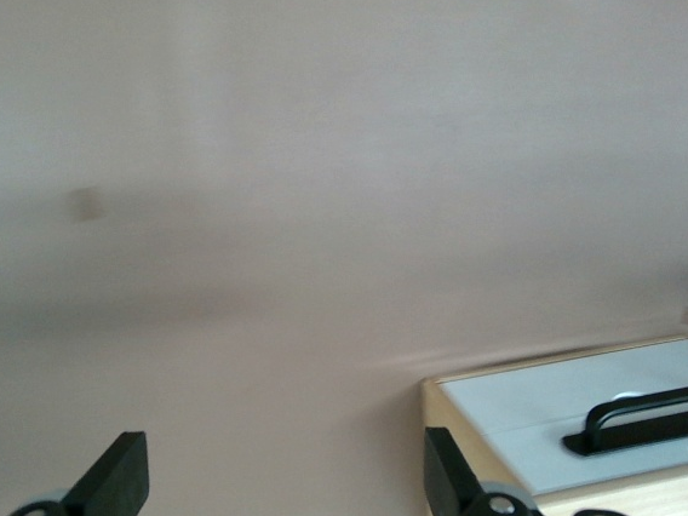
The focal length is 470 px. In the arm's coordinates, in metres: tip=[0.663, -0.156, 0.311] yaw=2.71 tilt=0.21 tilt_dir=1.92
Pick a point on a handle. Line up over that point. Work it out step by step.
Handle: pixel (595, 440)
Where the gripper would land: (259, 251)
Error right in the image ~ 0.262 m
Error up in the image ~ -0.140 m
Image right, in the arm's axes = (cos(yaw), sin(yaw)) = (cos(2.71), sin(2.71)) = (-0.908, 0.418)
Image up, in the arm's axes = (-sin(yaw), cos(yaw)) = (-0.418, -0.908)
Move = error right * image right + error up * image up = 0.262 * (-0.908, 0.418) + (-0.140) * (-0.418, -0.908) = (-0.179, 0.237) m
Goal = tip + move = (0.663, -0.156) + (-0.179, 0.237) = (0.484, 0.081) m
Distance to move = sqrt((-0.179)**2 + 0.237**2) = 0.297 m
Lined up before the move (within 0.02 m)? 0.297 >= 0.02, so no
